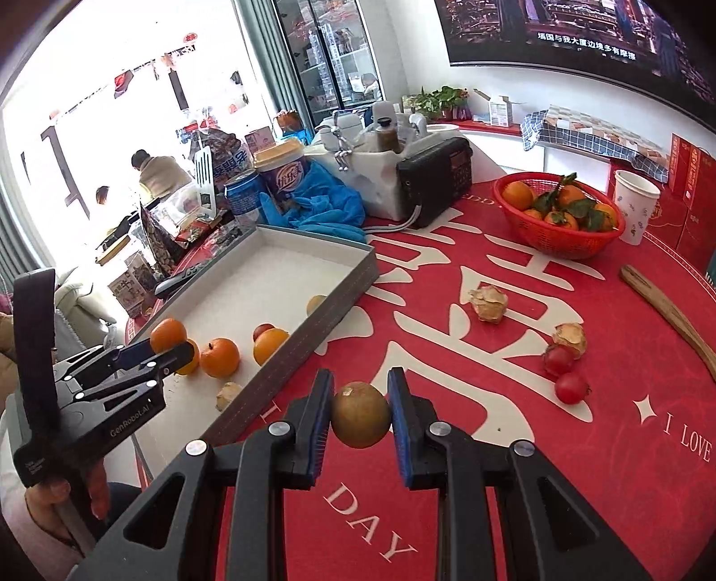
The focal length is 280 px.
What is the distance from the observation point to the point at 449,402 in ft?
0.560

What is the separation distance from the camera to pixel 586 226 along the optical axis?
20.5 cm

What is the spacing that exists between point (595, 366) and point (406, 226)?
0.259m

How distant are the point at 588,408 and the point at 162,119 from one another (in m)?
4.103

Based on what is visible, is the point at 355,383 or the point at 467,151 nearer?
the point at 355,383

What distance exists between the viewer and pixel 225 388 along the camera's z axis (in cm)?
19.2

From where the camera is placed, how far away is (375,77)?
1613 mm

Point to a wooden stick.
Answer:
(667,312)

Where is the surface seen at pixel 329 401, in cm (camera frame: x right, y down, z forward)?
(-1.1, 4.2, 9.8)

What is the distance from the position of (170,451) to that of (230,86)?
4.200 meters

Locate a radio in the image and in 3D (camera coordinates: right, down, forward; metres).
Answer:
(434, 177), at (0.094, -0.141, 0.314)

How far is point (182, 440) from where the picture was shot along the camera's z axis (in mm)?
182

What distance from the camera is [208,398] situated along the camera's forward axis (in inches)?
8.35

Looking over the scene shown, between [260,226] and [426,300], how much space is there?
258mm

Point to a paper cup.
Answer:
(634, 207)

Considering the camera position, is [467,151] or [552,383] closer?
[552,383]

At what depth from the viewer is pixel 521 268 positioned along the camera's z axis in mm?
247

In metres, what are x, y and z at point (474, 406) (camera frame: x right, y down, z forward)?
(0.079, 0.077, 0.163)

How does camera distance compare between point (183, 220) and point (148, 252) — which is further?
point (148, 252)

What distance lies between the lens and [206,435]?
0.500ft

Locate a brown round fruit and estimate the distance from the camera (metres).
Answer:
(361,414), 0.094 metres
